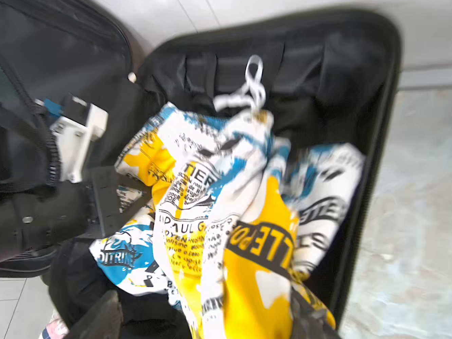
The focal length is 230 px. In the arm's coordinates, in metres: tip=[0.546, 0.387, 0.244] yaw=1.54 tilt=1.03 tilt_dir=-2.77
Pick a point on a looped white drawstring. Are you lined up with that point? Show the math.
Looped white drawstring: pixel (253, 84)
Spot straight below the gripper: (296, 293)
Offset right in the picture ≈ 0.009 m (as if seen from straight overhead; perspective puts the point's pixel left of the landing spot)
Offset up in the picture ≈ 0.209 m
Picture right, in the arm's axes = (cos(yaw), sin(yaw)) = (cos(1.54), sin(1.54)) = (0.031, 1.000)
Picture up, in the arm's axes = (-sin(yaw), cos(yaw)) = (-1.000, 0.031)
Move = offset right × picture right + offset up × picture up = 0.009 × (0.031, 1.000) + 0.209 × (-1.000, 0.031) = (-0.209, 0.015) m
Target = tip + move = (0.546, 0.387) + (-0.209, 0.015) = (0.337, 0.402) m
Distance to move = √((-0.209)² + 0.015²) = 0.210 m
Lined up (within 0.02 m)? 0.210 ≥ 0.02, so no
